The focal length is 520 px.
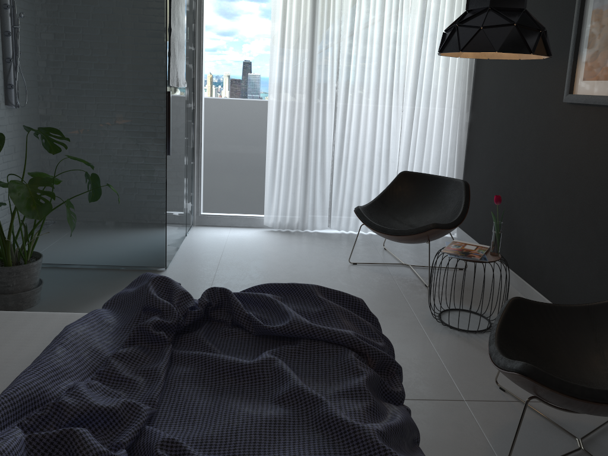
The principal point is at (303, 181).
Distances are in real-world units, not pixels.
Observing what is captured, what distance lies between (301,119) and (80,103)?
6.31 feet

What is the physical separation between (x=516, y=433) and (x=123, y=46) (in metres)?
3.10

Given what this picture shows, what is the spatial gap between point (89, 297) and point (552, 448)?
2623mm

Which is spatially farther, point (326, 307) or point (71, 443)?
point (326, 307)

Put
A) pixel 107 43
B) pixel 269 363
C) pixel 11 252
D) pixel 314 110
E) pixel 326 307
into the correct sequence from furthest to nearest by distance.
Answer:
pixel 314 110 > pixel 107 43 > pixel 11 252 > pixel 326 307 > pixel 269 363

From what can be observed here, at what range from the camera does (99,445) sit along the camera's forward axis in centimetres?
111

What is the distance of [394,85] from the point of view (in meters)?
4.75

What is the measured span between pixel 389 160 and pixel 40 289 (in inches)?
119

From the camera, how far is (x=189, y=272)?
3758mm

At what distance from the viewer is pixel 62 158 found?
141 inches

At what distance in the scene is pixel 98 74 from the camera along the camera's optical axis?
3.50 m

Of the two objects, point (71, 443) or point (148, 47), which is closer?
point (71, 443)

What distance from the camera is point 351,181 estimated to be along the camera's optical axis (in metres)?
4.86

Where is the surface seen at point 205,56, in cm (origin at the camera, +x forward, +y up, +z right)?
(473, 112, -89)

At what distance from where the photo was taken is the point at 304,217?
489cm

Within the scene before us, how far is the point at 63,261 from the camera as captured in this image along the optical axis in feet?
12.2

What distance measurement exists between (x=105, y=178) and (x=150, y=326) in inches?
88.1

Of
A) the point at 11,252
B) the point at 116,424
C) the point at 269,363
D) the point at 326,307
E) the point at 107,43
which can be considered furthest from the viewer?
the point at 107,43

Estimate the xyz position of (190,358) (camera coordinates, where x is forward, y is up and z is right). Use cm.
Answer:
(158, -53, -34)

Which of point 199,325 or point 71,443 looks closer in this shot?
point 71,443

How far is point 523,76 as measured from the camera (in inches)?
149

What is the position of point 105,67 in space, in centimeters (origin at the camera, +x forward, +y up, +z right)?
(349, 75, -132)

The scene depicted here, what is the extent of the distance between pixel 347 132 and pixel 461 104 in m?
1.07
